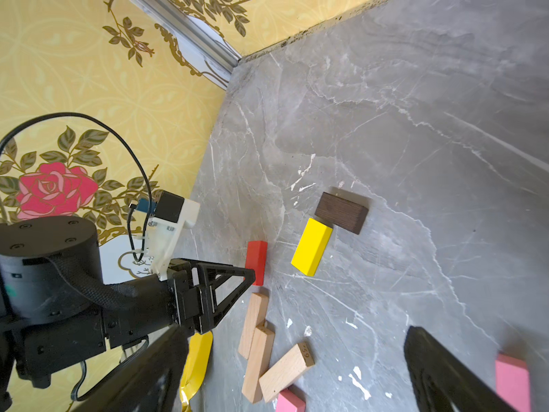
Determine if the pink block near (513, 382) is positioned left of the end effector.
No.
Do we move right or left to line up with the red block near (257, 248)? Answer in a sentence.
Horizontally, the red block near (257, 248) is offset from the gripper to the left.
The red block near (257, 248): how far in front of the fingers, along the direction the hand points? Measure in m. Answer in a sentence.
Only counting the approach direction, the red block near (257, 248) is forward of the fingertip plane by 0.217 m.
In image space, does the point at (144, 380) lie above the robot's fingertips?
No.
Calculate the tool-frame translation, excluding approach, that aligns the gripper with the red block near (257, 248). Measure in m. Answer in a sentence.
To line the gripper up with the red block near (257, 248) in its own frame, it should move 0.050 m to the left and 0.115 m down.
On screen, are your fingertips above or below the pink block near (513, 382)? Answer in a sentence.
In the photo, the fingertips are above the pink block near (513, 382).
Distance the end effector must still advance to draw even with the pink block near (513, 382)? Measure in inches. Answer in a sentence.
Depth-wise, along the approach, the pink block near (513, 382) lies in front of the fingers by 0.8 in.
